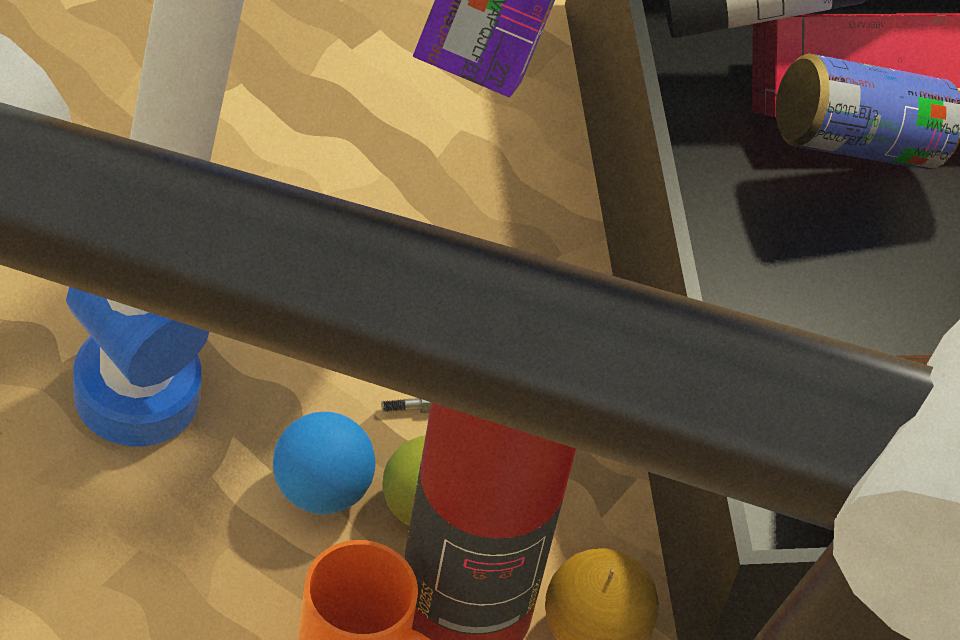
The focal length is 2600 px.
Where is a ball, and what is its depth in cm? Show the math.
Location: (324, 462)
Edge pixels: (287, 427), (359, 498)
Size in the image = sqrt((359 - 287)^2 + (498 - 427)^2) = 101 px
Physical size ≈ 6.5 cm
Distance from the camera = focal length * physical size / size in the image = 2600 * 6.5 / 101 = 167.3 cm
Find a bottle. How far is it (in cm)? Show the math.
Location: (482, 526)
Edge pixels: (411, 516), (549, 551)
Size in the image = sqrt((549 - 411)^2 + (551 - 516)^2) = 142 px
Physical size ≈ 8.6 cm
Distance from the camera = focal length * physical size / size in the image = 2600 * 8.6 / 142 = 157.5 cm
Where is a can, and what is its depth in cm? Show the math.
Location: (868, 112)
Edge pixels: (861, 157), (877, 66)
Size in the image = sqrt((877 - 861)^2 + (157 - 66)^2) = 92 px
Physical size ≈ 6.5 cm
Distance from the camera = focal length * physical size / size in the image = 2600 * 6.5 / 92 = 183.7 cm
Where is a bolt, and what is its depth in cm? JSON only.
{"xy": [406, 405], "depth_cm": 175.3}
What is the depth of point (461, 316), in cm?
103.4
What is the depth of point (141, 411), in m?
1.695
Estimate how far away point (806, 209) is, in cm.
190.3
